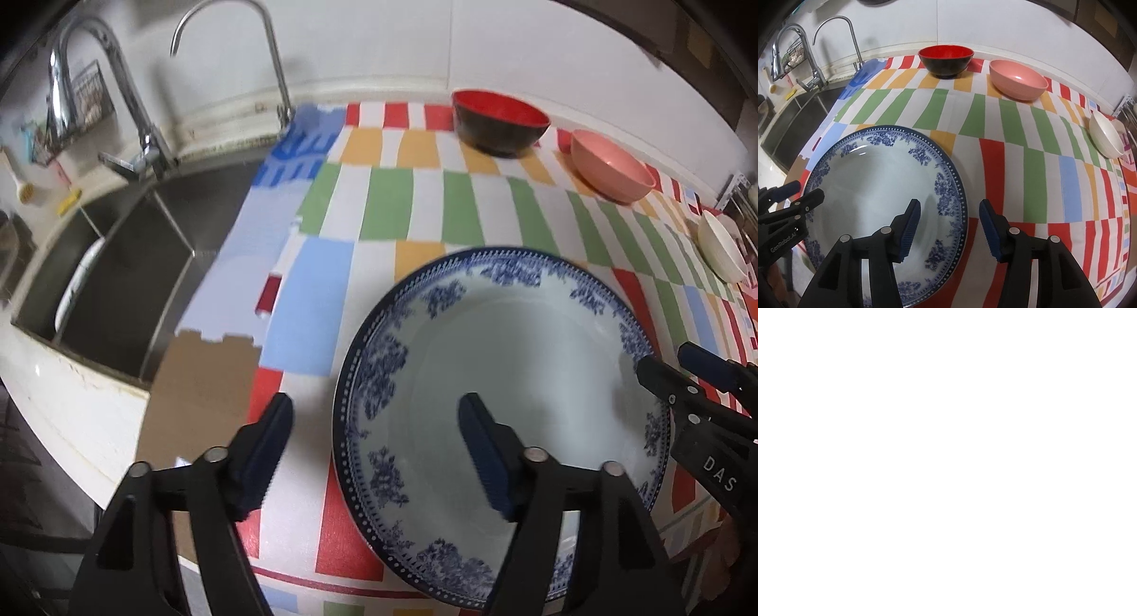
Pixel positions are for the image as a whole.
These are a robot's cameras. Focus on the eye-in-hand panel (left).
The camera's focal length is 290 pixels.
Find the real distance, not the image one, between the red-and-black bowl @ (500,124) and the surface at (289,299). Answer: Straight line: 248 millimetres.
Guess how far the large blue-and-white patterned plate @ (516,351) is from the lens. Answer: Around 151 millimetres.
For this image, determine the depth of the red-and-black bowl @ (500,124). Answer: It's roughly 212 millimetres from the lens.
